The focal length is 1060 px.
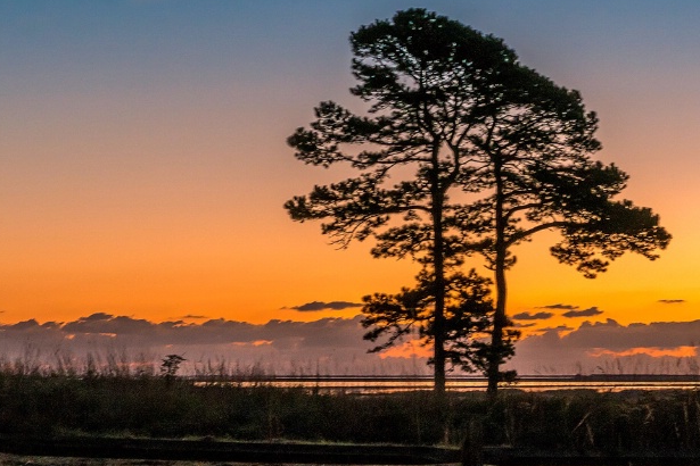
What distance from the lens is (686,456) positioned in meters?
10.2

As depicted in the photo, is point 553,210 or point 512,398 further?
point 553,210

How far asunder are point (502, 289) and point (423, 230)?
2.79 meters

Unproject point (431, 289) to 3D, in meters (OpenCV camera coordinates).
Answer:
(2.29, 1.58, 29.84)

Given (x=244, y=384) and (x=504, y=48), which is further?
(x=504, y=48)

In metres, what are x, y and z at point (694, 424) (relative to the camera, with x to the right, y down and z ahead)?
(5.91, 3.29, 18.59)

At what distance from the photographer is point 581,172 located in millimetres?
30363

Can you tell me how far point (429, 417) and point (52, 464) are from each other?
709 centimetres

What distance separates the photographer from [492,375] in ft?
97.4

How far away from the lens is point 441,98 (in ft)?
98.5

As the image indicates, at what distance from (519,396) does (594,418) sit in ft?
6.26

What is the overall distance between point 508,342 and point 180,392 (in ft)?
41.7

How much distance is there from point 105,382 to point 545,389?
9.68 m

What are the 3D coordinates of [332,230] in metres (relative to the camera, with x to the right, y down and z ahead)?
(-0.50, -0.08, 30.64)

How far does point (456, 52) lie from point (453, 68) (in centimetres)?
48

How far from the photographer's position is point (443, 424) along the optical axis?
64.9 feet

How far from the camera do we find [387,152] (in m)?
30.4

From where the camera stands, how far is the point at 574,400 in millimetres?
19989

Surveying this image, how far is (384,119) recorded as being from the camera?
99.2ft

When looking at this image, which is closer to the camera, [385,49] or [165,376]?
[165,376]

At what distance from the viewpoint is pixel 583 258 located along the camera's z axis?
102 ft
